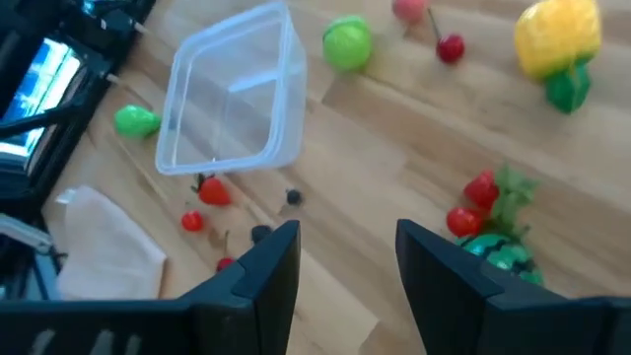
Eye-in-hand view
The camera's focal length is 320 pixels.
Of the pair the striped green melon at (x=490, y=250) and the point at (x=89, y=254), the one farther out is the point at (x=89, y=254).
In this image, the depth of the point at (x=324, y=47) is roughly 317 millimetres.
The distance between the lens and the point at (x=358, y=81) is 325 millimetres.
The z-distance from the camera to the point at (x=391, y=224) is 275 millimetres.
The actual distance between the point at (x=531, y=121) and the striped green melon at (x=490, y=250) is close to 115 millimetres.
